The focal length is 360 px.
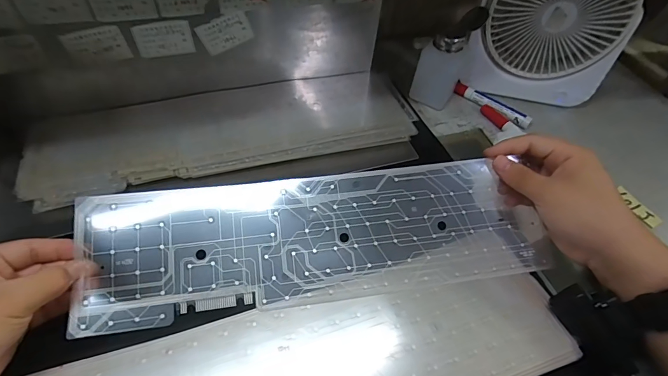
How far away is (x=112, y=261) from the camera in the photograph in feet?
0.972

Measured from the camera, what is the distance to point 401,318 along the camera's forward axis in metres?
0.304

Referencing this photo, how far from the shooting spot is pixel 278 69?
49.4 cm

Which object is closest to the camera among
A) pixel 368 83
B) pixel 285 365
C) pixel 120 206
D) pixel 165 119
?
pixel 285 365

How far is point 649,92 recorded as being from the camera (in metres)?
0.575

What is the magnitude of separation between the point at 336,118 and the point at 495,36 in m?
0.259

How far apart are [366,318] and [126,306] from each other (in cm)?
19.3

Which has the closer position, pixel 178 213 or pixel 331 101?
pixel 178 213

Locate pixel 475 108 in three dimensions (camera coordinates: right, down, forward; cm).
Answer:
(20.5, -11.6, 52.7)

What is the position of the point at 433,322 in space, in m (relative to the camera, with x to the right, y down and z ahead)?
(0.084, 0.113, 0.306)

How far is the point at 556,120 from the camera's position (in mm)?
531

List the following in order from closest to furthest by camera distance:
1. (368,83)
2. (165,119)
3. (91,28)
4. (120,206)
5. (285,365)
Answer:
(285,365)
(120,206)
(91,28)
(165,119)
(368,83)

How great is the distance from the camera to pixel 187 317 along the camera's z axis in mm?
293

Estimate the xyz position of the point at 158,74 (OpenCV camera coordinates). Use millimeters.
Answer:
(-217, -140, 449)

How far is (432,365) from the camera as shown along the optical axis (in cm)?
28.4

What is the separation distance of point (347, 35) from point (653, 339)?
44.3 centimetres

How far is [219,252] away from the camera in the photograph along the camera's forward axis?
312 mm

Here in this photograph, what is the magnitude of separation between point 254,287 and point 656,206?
1.620 feet

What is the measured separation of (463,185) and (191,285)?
0.261 meters

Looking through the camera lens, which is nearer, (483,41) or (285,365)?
(285,365)

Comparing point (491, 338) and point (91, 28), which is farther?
point (91, 28)

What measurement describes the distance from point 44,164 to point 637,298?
57.3cm

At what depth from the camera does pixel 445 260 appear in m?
0.336
